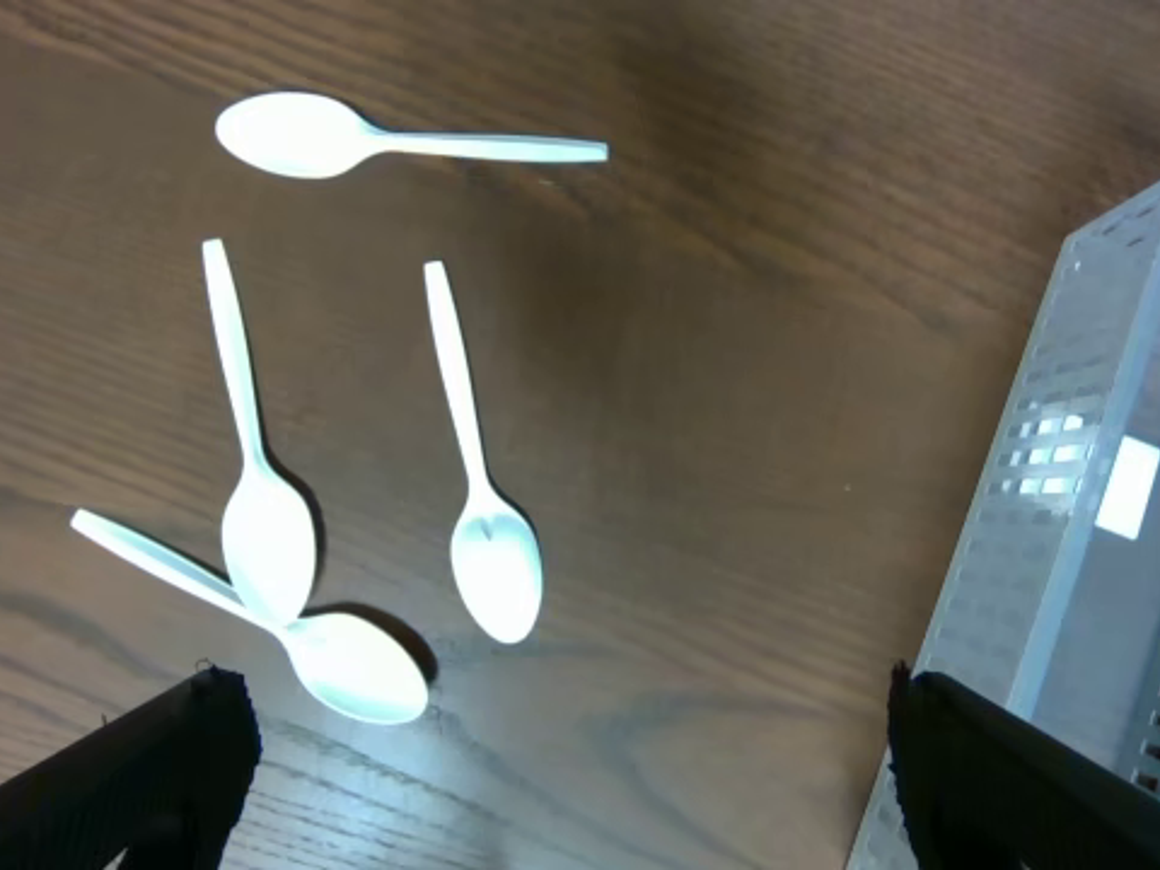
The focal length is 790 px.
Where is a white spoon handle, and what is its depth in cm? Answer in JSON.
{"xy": [216, 267], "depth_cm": 34.3}
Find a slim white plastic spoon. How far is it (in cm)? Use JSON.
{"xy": [356, 668], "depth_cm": 32.8}
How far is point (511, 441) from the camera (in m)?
0.347
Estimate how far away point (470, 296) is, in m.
0.351
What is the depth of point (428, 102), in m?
0.356
